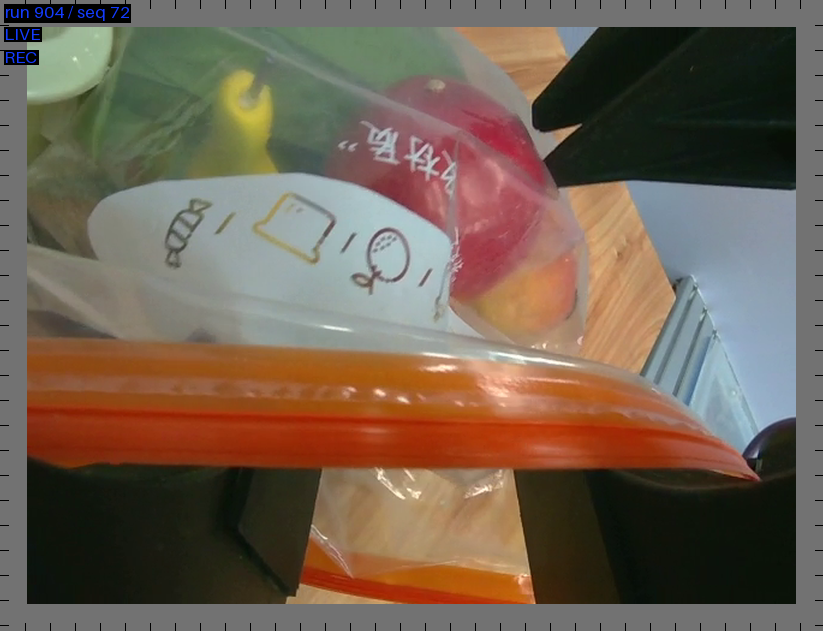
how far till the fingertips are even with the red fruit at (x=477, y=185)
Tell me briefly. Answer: 3.7 centimeters more.
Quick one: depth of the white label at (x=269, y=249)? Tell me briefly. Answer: The depth is 9.8 centimeters.
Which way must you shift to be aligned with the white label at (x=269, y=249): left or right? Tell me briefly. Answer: It's left for the white label at (x=269, y=249).
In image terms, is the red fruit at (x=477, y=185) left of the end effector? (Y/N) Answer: N
